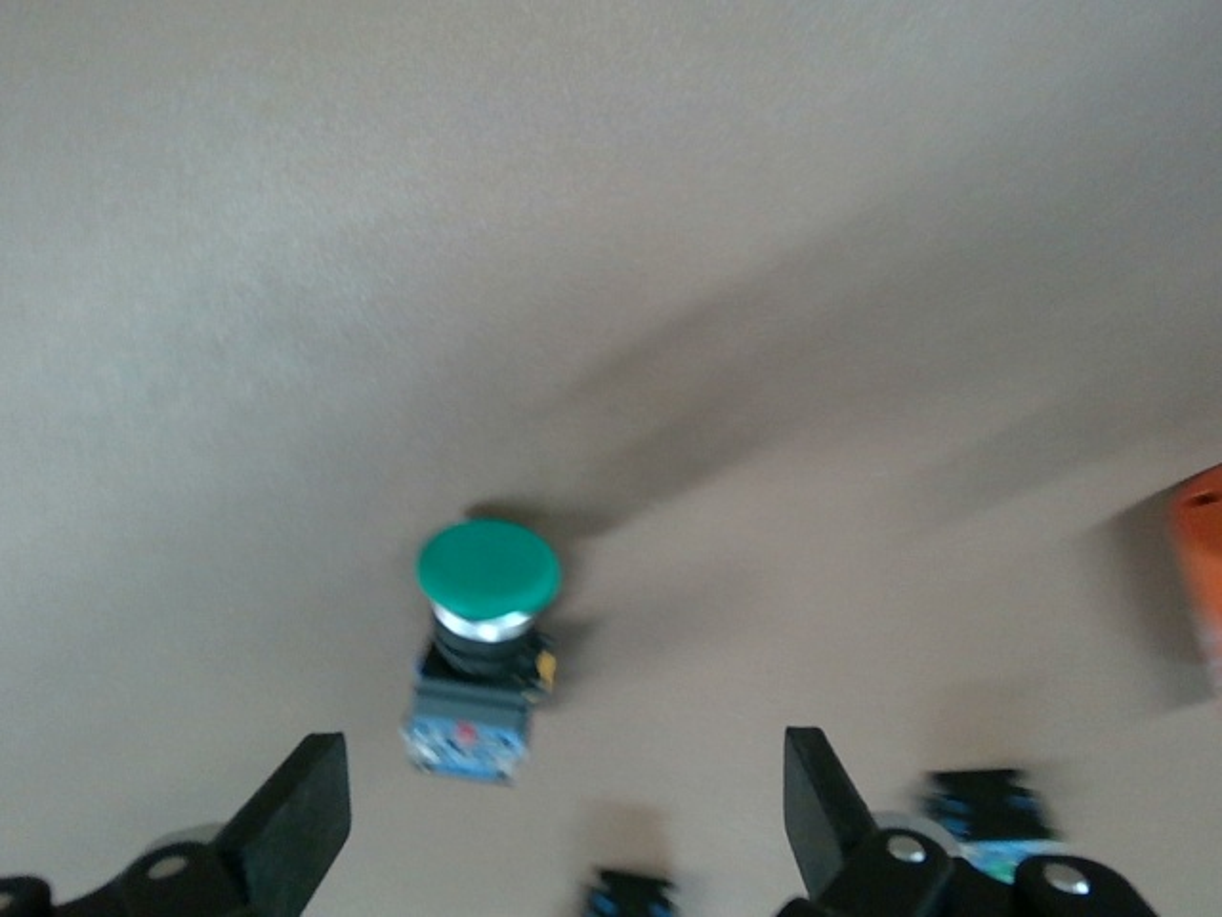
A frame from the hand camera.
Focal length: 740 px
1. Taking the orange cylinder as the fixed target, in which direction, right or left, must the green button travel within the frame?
Right.
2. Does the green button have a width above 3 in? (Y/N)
N.
